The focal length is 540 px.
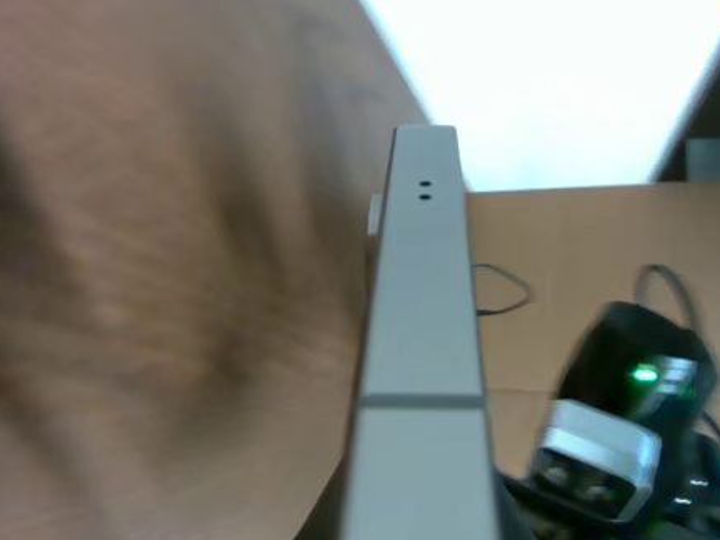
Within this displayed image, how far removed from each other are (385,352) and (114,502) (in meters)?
0.209

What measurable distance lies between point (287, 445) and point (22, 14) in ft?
0.940

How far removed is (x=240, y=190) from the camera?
1.094 ft

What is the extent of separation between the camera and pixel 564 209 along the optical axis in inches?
41.88

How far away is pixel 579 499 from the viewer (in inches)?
8.31

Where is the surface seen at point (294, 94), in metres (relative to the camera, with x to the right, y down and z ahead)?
(-0.046, -0.127, 0.398)

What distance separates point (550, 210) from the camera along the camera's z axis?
107.4cm

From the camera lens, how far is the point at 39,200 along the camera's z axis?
0.694 feet

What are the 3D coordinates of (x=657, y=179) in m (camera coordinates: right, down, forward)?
(0.587, -0.180, 1.002)

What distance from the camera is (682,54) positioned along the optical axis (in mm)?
580

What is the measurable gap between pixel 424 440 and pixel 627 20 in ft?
1.962

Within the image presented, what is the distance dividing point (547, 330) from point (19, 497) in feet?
3.141

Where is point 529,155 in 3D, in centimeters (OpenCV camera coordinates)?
(30.1, -20.2, 93.1)

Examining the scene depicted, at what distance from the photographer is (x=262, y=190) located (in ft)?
1.175

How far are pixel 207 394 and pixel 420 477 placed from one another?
0.253 metres

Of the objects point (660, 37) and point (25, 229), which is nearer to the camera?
point (25, 229)

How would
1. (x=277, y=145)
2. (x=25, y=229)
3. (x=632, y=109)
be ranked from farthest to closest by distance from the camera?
1. (x=632, y=109)
2. (x=277, y=145)
3. (x=25, y=229)

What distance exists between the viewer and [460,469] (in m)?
0.071

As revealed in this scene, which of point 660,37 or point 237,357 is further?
point 660,37

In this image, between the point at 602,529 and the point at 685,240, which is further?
the point at 685,240

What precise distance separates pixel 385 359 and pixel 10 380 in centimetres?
17.2

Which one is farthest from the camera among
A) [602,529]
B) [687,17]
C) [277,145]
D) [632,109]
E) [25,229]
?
[632,109]

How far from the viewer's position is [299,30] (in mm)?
404
